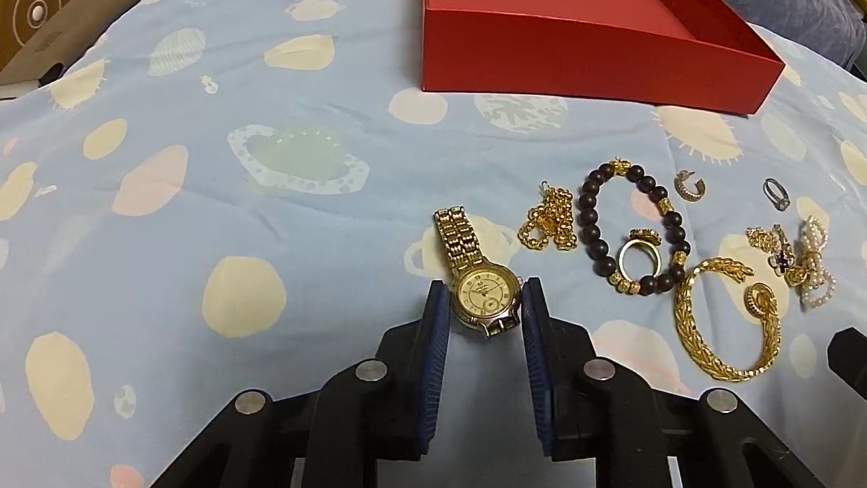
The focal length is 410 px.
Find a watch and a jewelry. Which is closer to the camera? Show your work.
Watch: at (485, 287), depth ≈ 12.9 cm
Jewelry: at (553, 216), depth ≈ 17.1 cm
Depths: 12.9 < 17.1
Closer to the camera: watch
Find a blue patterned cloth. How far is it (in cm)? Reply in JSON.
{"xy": [198, 219], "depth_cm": 14.0}
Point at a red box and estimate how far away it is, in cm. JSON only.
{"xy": [532, 4], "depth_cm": 29.7}
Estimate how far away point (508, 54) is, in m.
0.198
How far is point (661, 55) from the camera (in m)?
0.207
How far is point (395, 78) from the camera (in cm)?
21.4
